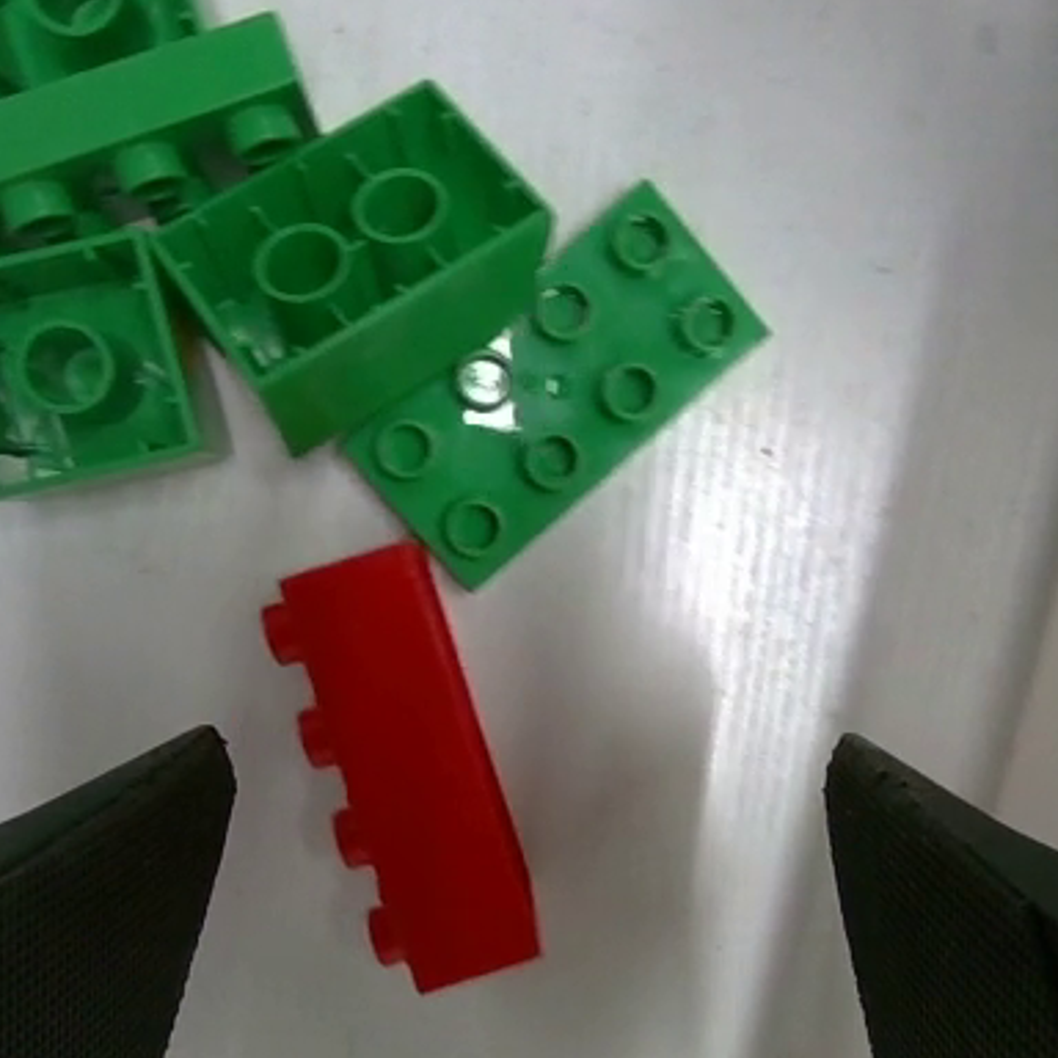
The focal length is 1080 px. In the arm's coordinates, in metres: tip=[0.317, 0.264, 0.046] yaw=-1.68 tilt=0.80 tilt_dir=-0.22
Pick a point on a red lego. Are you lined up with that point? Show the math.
Red lego: at (362, 621)
Going straight down, the gripper lands at: (508, 718)
Gap right in the picture: about -0.022 m
Gap up in the picture: about 0.019 m
Picture right, in the arm's axes = (cos(yaw), sin(yaw)) = (cos(-1.68), sin(-1.68)) = (-0.109, -0.994)
Picture up, in the arm's axes = (-sin(yaw), cos(yaw)) = (0.994, -0.109)
Move = gap right * picture right + gap up * picture up = -0.022 * (-0.109, -0.994) + 0.019 * (0.994, -0.109) = (0.021, 0.020) m
Target = tip + move = (0.317, 0.264) + (0.021, 0.020) = (0.338, 0.284) m
Length of the move = sqrt(0.021^2 + 0.020^2) = 0.029 m
Lined up (within 0.02 m)? 0.029 >= 0.02, so no
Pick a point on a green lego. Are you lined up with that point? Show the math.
Green lego: at (478, 458)
Going straight down, the gripper lands at: (508, 718)
Gap right in the picture: about -0.006 m
Gap up in the picture: about 0.043 m
Picture right, in the arm's axes = (cos(yaw), sin(yaw)) = (cos(-1.68), sin(-1.68)) = (-0.109, -0.994)
Picture up, in the arm's axes = (-sin(yaw), cos(yaw)) = (0.994, -0.109)
Move = gap right * picture right + gap up * picture up = -0.006 * (-0.109, -0.994) + 0.043 * (0.994, -0.109) = (0.043, 0.001) m
Target = tip + move = (0.317, 0.264) + (0.043, 0.001) = (0.360, 0.265) m
Length of the move = sqrt(0.043^2 + 0.001^2) = 0.043 m
Lined up (within 0.02 m)? 0.043 >= 0.02, so no
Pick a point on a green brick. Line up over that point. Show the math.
Green brick: at (61, 161)
Going straight down, the gripper lands at: (508, 718)
Gap right in the picture: about -0.060 m
Gap up in the picture: about 0.079 m
Picture right, in the arm's axes = (cos(yaw), sin(yaw)) = (cos(-1.68), sin(-1.68)) = (-0.109, -0.994)
Picture up, in the arm's axes = (-sin(yaw), cos(yaw)) = (0.994, -0.109)
Move = gap right * picture right + gap up * picture up = -0.060 * (-0.109, -0.994) + 0.079 * (0.994, -0.109) = (0.085, 0.051) m
Target = tip + move = (0.317, 0.264) + (0.085, 0.051) = (0.402, 0.315) m
Length of the move = sqrt(0.085^2 + 0.051^2) = 0.099 m
Lined up before the move (within 0.02 m)? 0.099 >= 0.02, so no
